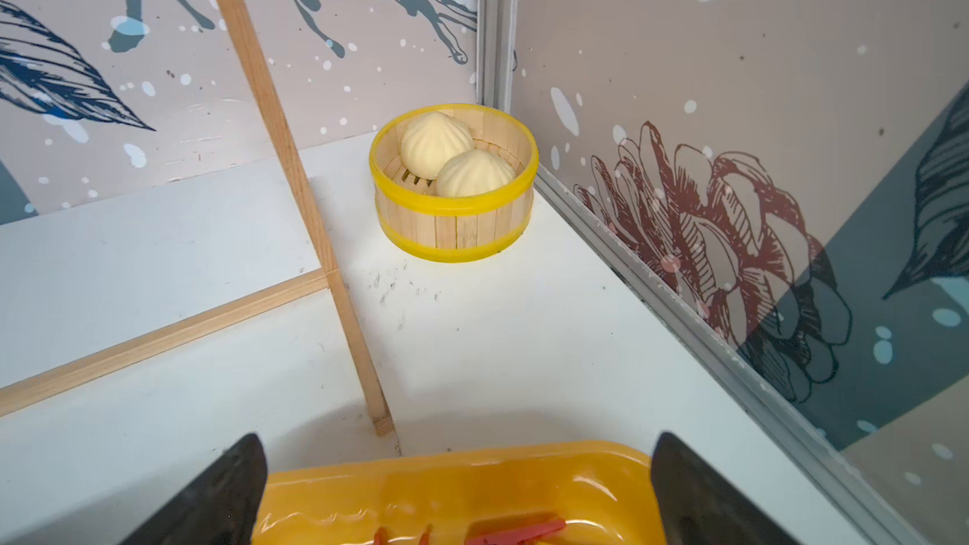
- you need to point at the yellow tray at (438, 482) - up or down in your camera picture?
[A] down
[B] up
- [A]
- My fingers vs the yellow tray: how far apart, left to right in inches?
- 0.4 inches to the left
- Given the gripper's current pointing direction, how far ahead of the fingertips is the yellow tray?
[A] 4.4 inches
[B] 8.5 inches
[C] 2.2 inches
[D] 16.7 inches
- [C]
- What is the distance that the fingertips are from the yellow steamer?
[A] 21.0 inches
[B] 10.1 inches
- [B]
